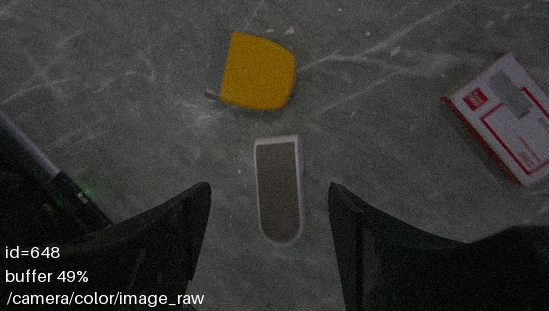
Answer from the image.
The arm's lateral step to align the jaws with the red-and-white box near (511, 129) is 0.135 m right.
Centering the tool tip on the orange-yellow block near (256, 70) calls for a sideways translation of 0.009 m left.
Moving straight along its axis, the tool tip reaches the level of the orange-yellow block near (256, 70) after 0.066 m.
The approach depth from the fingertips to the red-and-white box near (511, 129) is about 0.029 m.
